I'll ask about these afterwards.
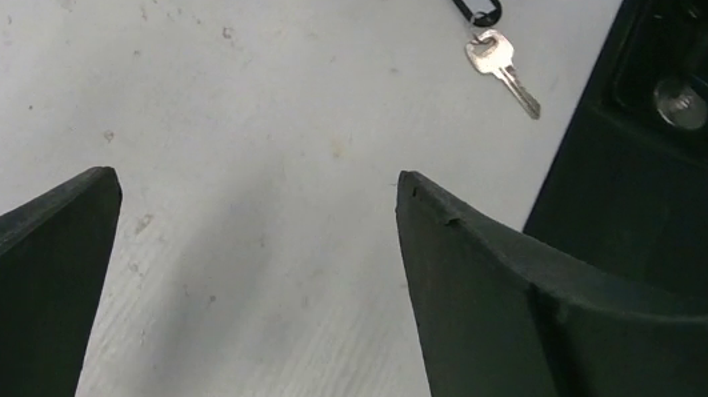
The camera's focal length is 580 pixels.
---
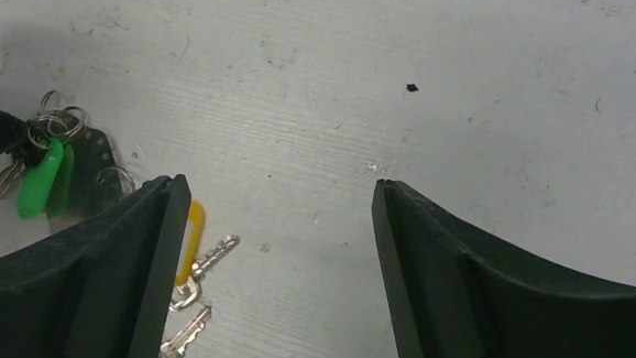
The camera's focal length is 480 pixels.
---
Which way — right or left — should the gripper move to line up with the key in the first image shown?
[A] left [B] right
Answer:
B
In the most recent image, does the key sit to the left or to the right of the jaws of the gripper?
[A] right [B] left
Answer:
B
